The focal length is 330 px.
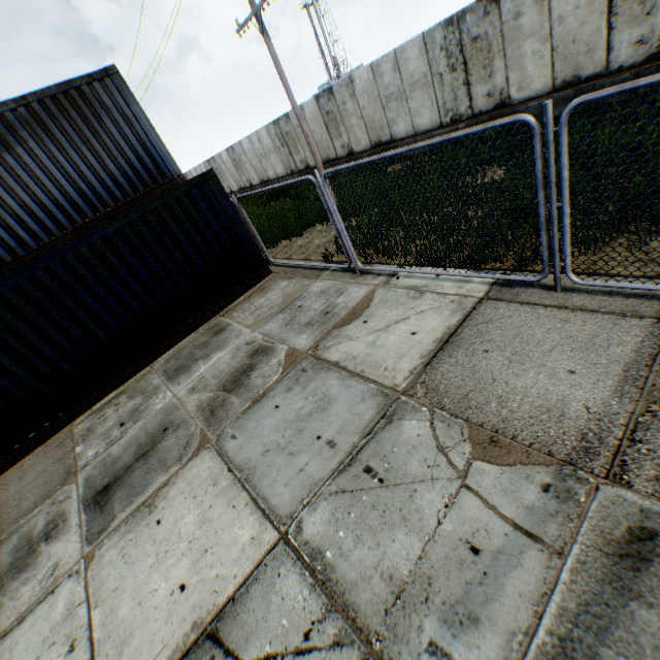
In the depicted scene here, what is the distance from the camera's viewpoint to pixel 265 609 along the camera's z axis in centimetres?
280

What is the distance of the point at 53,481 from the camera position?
5711 mm

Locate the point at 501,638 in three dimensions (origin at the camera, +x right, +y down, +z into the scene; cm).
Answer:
(110, 198, 212)

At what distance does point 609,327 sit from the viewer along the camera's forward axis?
11.7 ft

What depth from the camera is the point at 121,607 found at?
335 centimetres

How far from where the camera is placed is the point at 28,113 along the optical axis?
7.68 m

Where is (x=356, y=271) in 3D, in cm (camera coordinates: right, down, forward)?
(57, -126, 713)

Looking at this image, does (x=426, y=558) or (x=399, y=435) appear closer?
(x=426, y=558)

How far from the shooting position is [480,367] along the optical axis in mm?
3863

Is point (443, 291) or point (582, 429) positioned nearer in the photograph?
point (582, 429)

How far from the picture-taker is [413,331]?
488 cm

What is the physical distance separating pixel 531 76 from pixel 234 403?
12.3 m

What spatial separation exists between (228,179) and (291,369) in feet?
84.4

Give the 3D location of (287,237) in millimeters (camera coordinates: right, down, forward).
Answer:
(-1533, -3306, 11820)

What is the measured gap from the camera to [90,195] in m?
8.66

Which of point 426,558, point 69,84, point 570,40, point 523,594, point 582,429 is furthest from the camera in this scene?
point 570,40

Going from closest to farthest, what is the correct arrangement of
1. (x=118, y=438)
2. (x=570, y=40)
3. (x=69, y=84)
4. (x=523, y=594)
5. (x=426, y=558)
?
(x=523, y=594)
(x=426, y=558)
(x=118, y=438)
(x=69, y=84)
(x=570, y=40)

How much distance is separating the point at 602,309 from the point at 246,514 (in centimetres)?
463

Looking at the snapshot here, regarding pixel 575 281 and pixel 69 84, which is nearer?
pixel 575 281

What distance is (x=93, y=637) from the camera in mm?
3229

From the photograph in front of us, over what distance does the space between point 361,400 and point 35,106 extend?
10.2 metres

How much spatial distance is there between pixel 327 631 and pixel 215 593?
3.97 feet

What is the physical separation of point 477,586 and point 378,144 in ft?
52.8
